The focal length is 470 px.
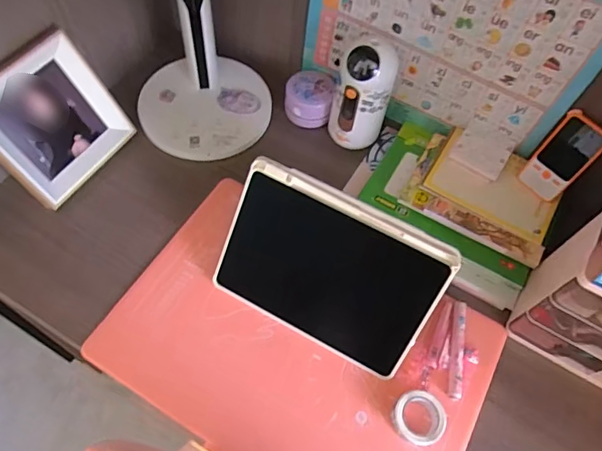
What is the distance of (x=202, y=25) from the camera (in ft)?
2.222

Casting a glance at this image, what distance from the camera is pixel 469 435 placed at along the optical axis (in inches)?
22.49

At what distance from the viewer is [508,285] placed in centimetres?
65.3

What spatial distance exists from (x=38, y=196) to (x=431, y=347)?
1.858 feet

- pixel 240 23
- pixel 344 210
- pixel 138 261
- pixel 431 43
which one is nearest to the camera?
pixel 344 210

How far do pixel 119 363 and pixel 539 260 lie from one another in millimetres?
563

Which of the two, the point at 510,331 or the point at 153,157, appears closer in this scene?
the point at 510,331

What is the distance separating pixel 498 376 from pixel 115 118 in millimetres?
656

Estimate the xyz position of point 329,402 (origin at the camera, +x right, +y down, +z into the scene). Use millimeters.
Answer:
(35, 220, 586)

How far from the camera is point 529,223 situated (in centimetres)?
65.1

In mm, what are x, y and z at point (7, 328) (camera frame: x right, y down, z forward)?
(-771, 269, 1241)

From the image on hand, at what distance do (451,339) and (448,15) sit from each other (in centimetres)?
41.3

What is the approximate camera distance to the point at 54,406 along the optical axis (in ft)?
4.045

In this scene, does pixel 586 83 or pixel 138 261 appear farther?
pixel 138 261

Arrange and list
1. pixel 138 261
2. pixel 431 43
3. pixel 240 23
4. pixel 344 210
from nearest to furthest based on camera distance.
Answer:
pixel 344 210
pixel 431 43
pixel 138 261
pixel 240 23

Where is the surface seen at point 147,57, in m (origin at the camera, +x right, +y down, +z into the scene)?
(-0.276, -0.302, 0.849)

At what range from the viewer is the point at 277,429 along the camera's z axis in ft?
1.887

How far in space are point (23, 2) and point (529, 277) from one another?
74.3cm

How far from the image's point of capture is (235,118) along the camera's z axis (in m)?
0.756

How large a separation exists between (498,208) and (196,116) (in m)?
0.474

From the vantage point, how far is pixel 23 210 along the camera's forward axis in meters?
0.651

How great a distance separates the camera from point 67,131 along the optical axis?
0.671 meters

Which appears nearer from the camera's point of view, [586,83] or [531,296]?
[586,83]
